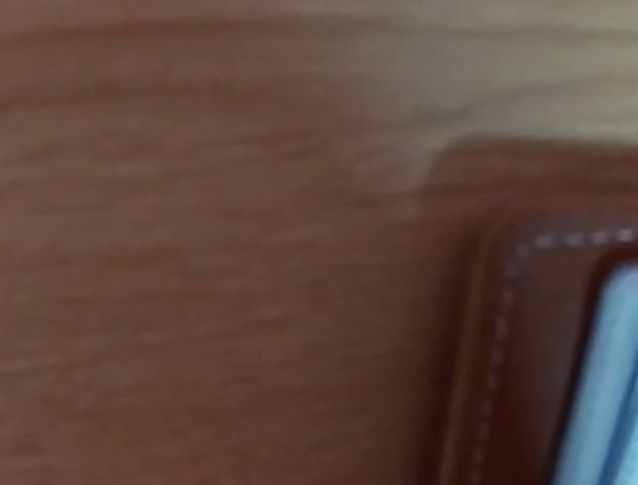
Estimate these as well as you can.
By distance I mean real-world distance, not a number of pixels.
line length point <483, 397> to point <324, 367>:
16 millimetres.
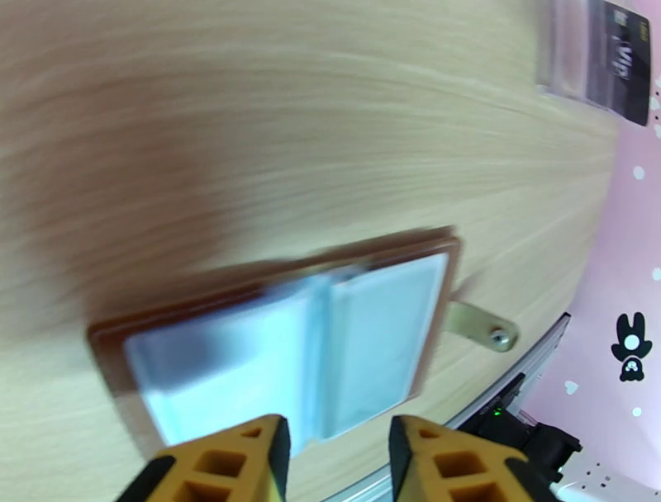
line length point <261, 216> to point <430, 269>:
78 millimetres.
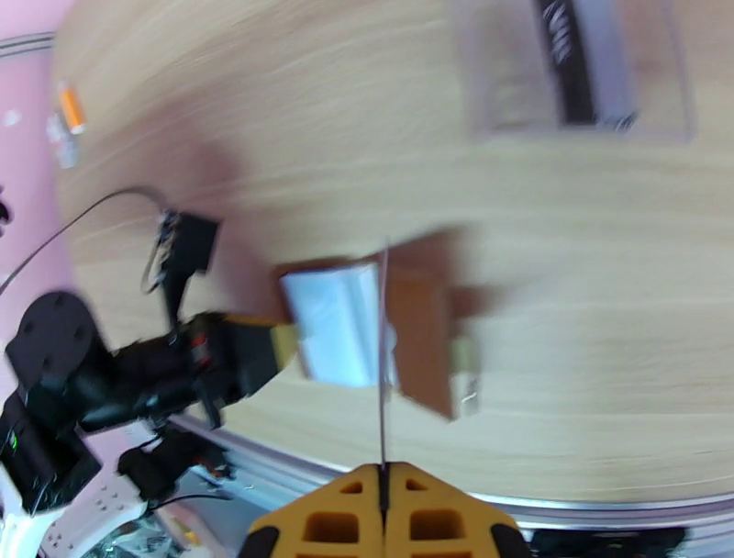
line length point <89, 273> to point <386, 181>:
536 millimetres.
